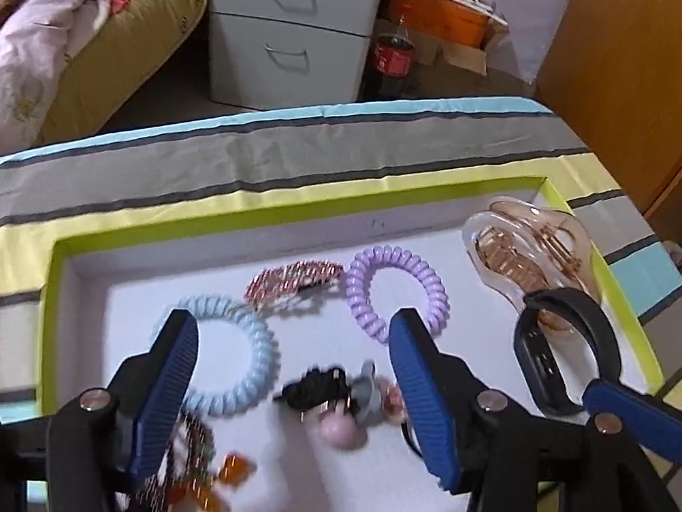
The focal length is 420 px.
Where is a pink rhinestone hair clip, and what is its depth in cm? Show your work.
Location: (276, 283)
Edges: (244, 295), (336, 262)
Span in pixels = √((336 − 244)² + (295 − 262)²) = 98 px
Physical span ≈ 4.7 cm
Distance = focal length × physical span ÷ span in pixels = 420 × 4.7 ÷ 98 = 20.1 cm
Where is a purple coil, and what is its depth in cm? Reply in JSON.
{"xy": [367, 262], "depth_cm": 20.2}
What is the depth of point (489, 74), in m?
1.287
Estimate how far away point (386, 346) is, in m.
0.181
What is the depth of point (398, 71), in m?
1.006
